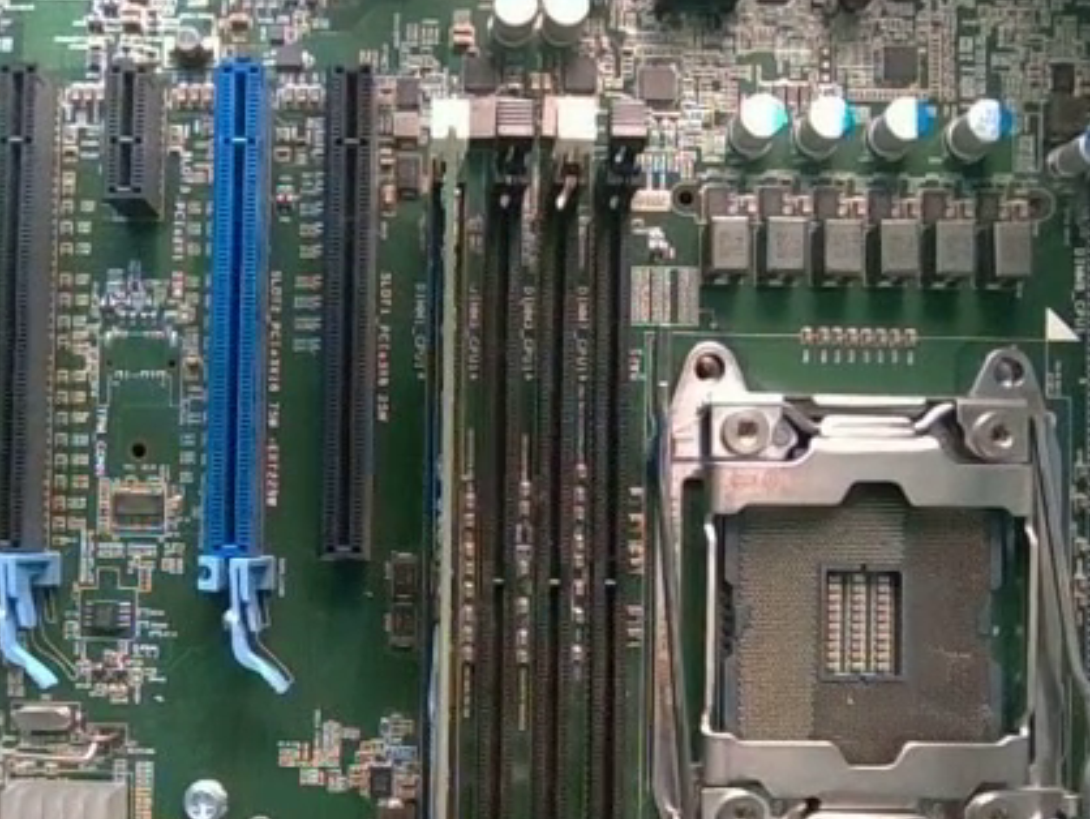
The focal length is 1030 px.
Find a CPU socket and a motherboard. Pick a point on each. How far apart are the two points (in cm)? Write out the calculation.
CPU socket: pixel (859, 658), depth ≈ 19.0 cm
Motherboard: pixel (327, 410), depth ≈ 19.1 cm
Difference in the image plane ≈ 10.9 cm
Depth difference = 19.1 − 19.0 = 0.1 cm
Distance = √(difference in the image plane² + depth difference²) = √(10.9² + 0.1²) = 10.9 cm
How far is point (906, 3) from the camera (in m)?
0.196
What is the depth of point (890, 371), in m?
0.194
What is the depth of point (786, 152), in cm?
19.5
